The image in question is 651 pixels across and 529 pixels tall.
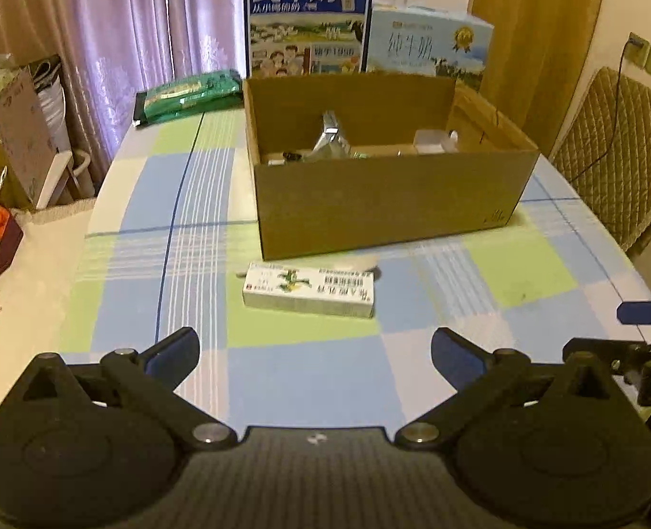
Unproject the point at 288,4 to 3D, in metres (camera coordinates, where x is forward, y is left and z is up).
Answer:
(0.481, 0.060, 0.436)

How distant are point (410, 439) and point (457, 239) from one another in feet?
1.342

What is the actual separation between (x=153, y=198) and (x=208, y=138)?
16.1 centimetres

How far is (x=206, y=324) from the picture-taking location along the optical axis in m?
0.335

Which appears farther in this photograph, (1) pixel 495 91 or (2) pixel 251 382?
(1) pixel 495 91

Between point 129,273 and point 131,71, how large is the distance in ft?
4.553

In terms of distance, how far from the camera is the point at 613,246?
0.447 m

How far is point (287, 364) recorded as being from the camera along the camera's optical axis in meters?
0.315

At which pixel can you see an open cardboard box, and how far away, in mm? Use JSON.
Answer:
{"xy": [391, 205], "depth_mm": 367}

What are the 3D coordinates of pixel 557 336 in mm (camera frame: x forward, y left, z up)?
(342, -266, -86)

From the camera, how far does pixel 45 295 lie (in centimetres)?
62.6

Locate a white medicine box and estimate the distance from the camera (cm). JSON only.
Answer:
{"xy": [308, 289], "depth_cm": 33.8}

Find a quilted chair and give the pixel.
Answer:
[625, 162]

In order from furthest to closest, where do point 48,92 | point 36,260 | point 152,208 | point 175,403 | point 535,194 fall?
point 48,92
point 36,260
point 535,194
point 152,208
point 175,403

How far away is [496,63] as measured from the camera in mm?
760

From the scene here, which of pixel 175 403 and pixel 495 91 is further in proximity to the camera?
pixel 495 91

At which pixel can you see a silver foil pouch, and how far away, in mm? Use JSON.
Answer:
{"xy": [330, 139], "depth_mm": 409}

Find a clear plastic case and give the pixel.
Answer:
(431, 142)

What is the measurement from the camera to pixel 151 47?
1179 mm

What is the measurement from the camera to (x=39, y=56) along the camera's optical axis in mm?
1003

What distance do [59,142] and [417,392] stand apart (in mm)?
1620

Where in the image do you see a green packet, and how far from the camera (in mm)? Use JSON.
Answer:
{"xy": [188, 94], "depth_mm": 562}

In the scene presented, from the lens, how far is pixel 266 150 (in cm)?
51.4
